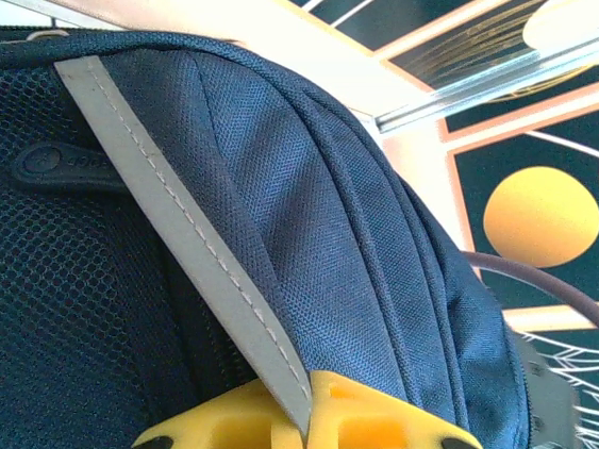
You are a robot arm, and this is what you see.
- Quick one: depth of the spot at pixel column 196, row 85?
- 4.1 in.
- Please report the distance between the lens and the spot at pixel column 462, row 215.
- 32.2 in.
- In terms of distance to the camera, which is greater: the spot at pixel column 520, row 178 or the spot at pixel column 284, row 115?
- The spot at pixel column 520, row 178.
- How far from the camera would you say the spot at pixel column 369, row 327 is?
- 4.3 in.
- Calculate the distance from the spot at pixel column 520, row 178 to the spot at pixel column 284, row 115.
- 29.7 in.
- In this picture, how far from the camera is the spot at pixel column 243, row 125?
- 4.4 in.
- Need depth of the spot at pixel column 268, row 136 from the camera.
- 4.5 in.
